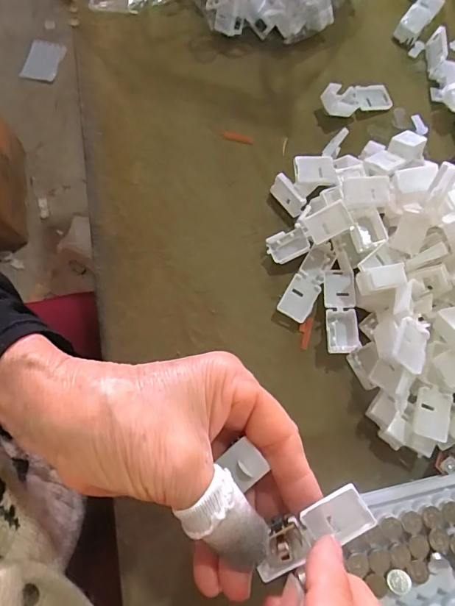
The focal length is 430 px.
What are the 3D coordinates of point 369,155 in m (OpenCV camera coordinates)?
(0.101, -0.105, 0.303)

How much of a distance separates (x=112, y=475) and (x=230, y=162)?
23.1 cm

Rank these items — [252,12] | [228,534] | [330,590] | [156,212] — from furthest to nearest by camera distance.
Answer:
1. [252,12]
2. [156,212]
3. [228,534]
4. [330,590]

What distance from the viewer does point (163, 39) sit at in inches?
13.52

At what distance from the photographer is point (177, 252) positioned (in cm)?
29.1

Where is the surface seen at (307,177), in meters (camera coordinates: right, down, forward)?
(0.055, -0.086, 0.292)

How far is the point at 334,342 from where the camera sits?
0.877ft

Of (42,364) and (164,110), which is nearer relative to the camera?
(42,364)

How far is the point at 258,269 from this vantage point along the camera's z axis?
0.964ft

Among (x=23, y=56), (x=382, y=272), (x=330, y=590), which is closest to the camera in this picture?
(x=330, y=590)

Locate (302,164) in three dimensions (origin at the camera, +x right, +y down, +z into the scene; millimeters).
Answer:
(51, -95, 292)

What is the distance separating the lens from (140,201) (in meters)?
0.301

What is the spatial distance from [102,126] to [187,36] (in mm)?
109

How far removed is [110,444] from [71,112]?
4.139 feet

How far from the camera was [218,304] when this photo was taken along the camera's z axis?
28.2cm

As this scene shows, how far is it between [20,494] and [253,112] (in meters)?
0.306

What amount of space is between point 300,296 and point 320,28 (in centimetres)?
23.7

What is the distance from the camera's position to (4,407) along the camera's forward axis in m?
0.191

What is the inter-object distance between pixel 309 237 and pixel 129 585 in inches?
9.19

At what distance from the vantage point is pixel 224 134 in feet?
1.047

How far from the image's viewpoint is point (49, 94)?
4.025ft

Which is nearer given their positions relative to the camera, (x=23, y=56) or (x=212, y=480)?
(x=212, y=480)

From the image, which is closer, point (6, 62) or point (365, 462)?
point (365, 462)
